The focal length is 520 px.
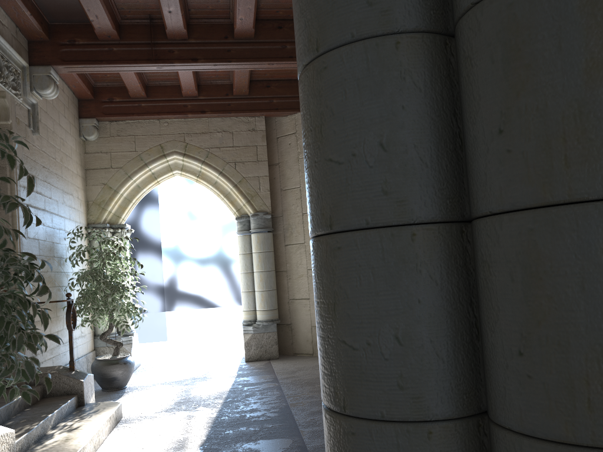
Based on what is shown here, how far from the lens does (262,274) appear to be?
6222 millimetres

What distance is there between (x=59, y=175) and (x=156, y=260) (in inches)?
116

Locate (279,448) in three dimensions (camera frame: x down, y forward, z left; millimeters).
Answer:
(1150, 3029, 128)

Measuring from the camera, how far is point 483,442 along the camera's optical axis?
2.04ft

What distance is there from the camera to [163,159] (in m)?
6.17

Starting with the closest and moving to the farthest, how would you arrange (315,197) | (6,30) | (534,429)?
1. (534,429)
2. (315,197)
3. (6,30)

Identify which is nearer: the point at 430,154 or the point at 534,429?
the point at 534,429

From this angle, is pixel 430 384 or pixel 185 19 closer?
pixel 430 384

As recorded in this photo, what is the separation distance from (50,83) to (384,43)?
4.60 meters

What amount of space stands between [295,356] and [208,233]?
8.89 ft

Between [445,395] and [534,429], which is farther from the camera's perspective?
[445,395]

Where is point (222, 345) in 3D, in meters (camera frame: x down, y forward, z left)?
(1.43, 7.88, 1.19)

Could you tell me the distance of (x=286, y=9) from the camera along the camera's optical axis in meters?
4.61

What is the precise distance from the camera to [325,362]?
0.70 meters

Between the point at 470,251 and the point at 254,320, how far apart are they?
5.82 m

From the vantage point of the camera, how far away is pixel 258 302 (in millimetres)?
6248

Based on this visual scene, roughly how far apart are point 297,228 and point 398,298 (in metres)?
5.74

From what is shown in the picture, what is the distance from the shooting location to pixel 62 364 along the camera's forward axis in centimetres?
479

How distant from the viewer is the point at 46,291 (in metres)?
1.83

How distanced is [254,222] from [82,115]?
229cm

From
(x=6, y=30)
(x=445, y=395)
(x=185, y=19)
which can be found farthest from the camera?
(x=185, y=19)

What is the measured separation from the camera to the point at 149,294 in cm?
787

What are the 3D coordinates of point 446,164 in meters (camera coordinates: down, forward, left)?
(-0.10, 0.63, -0.17)
